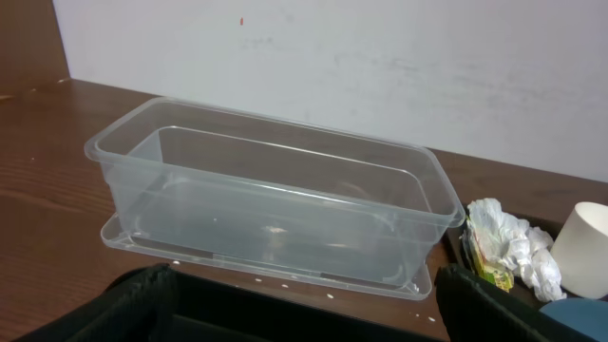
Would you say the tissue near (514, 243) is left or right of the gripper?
Right
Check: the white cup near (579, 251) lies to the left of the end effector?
No
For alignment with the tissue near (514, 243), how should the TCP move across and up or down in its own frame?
233 millimeters to the right, 150 millimeters down
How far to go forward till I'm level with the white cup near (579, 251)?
~174 millimeters
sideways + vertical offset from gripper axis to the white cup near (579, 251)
280 millimeters to the right, 137 millimeters down
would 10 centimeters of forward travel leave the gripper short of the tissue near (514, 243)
Yes
